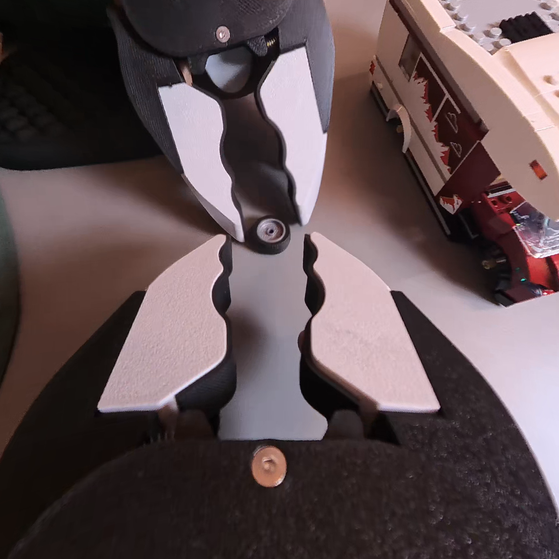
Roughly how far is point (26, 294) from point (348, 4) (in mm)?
348

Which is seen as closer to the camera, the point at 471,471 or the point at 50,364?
the point at 471,471

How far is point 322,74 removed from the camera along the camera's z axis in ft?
0.453

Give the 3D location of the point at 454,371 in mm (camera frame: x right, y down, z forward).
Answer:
(40, 21, 73)

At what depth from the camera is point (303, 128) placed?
150mm

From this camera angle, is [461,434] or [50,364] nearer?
[461,434]

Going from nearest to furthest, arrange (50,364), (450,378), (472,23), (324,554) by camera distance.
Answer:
1. (324,554)
2. (450,378)
3. (472,23)
4. (50,364)

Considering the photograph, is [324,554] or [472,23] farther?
[472,23]

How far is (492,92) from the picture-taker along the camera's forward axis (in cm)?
12.4

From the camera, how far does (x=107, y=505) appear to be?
0.155 ft

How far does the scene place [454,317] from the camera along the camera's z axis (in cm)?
17.5

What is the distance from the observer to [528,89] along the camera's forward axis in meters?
0.120

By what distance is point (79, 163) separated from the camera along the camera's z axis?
0.700ft

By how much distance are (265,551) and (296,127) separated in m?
0.157

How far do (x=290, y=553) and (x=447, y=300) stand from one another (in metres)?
0.166

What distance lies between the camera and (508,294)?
166 mm

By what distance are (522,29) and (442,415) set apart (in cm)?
17.5

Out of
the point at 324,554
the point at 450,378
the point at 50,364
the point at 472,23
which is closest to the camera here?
the point at 324,554

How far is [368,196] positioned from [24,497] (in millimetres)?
201

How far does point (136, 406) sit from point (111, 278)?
15.3 cm

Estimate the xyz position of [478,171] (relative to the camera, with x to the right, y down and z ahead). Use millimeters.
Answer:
(98, -55, 147)

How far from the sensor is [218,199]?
163 millimetres

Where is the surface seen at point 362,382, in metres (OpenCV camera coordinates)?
(0.018, 0.022, 0.070)
